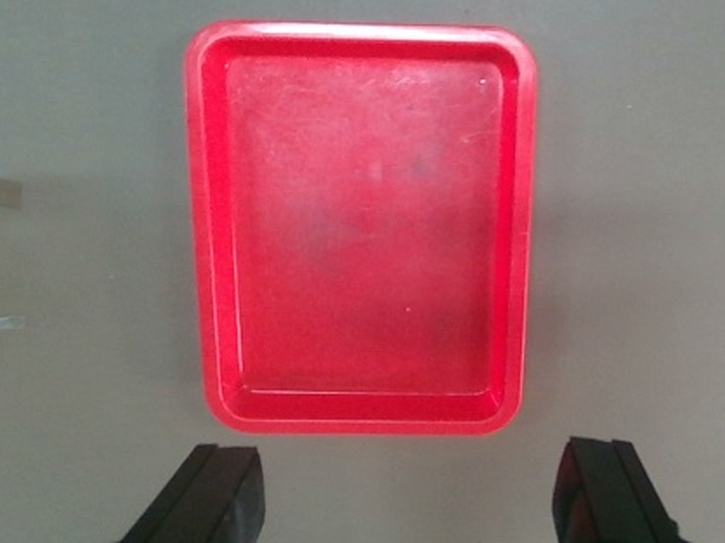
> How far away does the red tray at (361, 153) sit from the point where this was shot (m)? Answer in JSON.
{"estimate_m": 0.543}
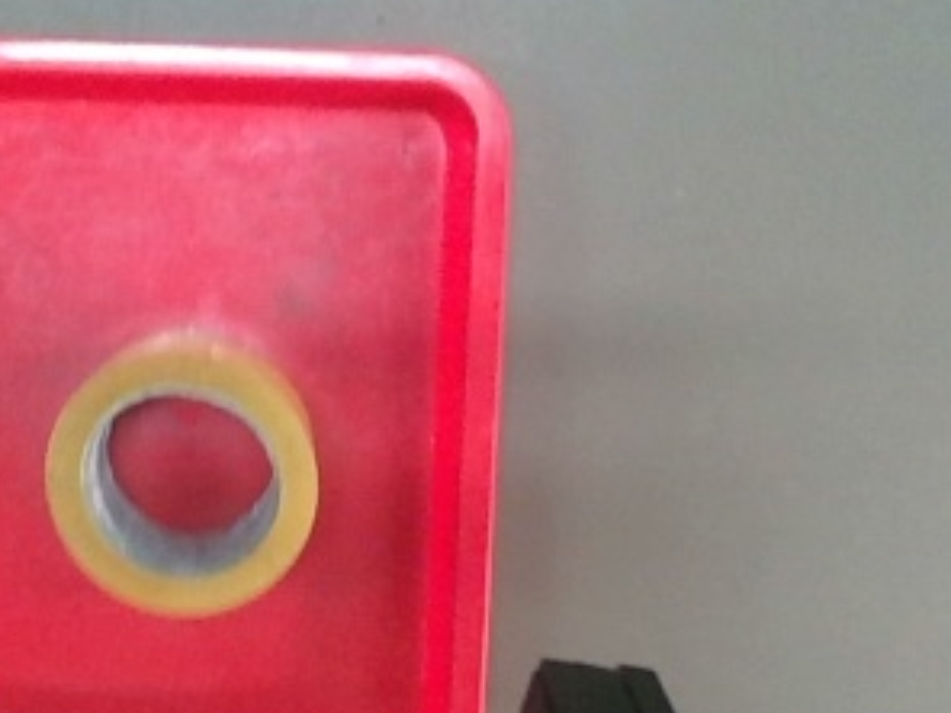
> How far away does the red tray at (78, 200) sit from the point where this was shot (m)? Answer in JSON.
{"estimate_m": 0.537}
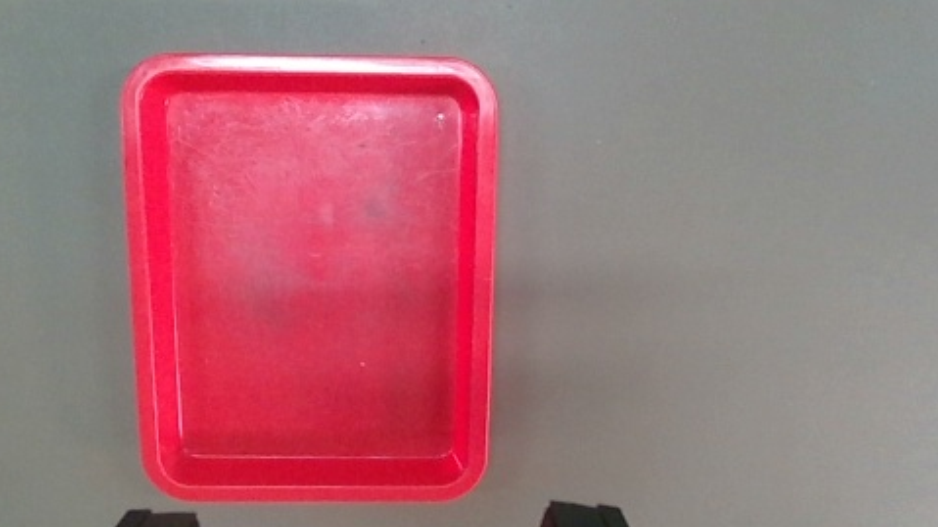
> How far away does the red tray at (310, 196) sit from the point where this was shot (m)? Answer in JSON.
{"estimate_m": 0.570}
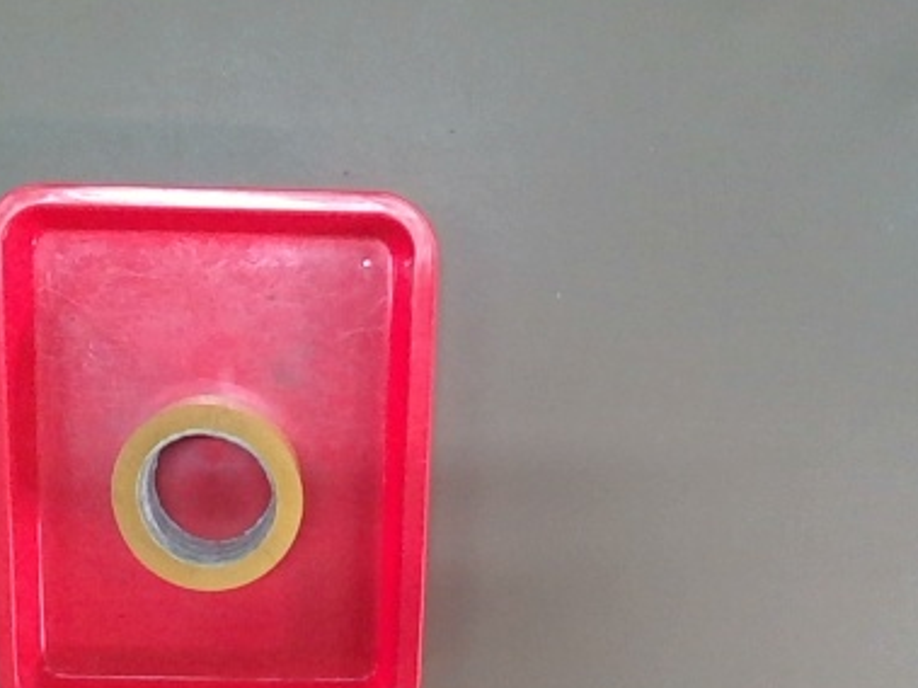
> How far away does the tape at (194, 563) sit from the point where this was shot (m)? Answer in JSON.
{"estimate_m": 0.550}
